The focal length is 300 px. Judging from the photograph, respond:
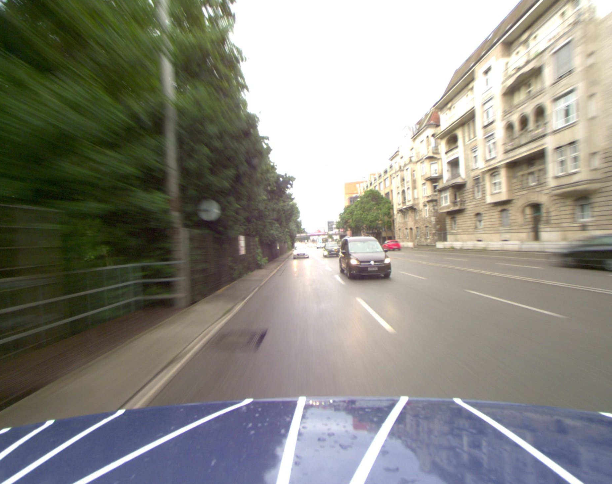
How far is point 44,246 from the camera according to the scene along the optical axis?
446cm

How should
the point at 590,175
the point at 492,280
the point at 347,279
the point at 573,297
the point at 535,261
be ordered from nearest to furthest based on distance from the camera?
1. the point at 573,297
2. the point at 492,280
3. the point at 347,279
4. the point at 535,261
5. the point at 590,175

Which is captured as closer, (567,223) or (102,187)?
(102,187)

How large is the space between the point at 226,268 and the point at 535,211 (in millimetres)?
27508

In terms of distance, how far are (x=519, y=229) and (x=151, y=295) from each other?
30.5m

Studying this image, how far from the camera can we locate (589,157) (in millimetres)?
19591

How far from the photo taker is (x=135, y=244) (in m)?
8.20

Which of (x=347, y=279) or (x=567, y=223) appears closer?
(x=347, y=279)

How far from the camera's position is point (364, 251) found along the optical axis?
15.0 metres

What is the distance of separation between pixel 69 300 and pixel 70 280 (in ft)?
1.38

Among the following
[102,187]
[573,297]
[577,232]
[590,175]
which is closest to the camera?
[102,187]

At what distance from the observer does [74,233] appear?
4.49 m

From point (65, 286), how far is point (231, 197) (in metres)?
5.00

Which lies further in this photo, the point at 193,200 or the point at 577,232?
the point at 577,232

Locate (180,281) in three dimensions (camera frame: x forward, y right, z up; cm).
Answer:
(816, -344, -108)

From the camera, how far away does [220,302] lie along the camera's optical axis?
8.46 metres

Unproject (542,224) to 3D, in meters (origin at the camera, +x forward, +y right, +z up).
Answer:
(24.75, 19.14, 1.41)

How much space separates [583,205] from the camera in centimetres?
2156

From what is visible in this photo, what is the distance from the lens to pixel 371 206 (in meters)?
74.6

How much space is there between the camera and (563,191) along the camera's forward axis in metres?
21.7

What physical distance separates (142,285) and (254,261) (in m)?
10.1

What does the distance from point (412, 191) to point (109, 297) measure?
49.5 meters

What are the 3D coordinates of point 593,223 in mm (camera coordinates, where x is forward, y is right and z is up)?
(20377, 19194, 1212)
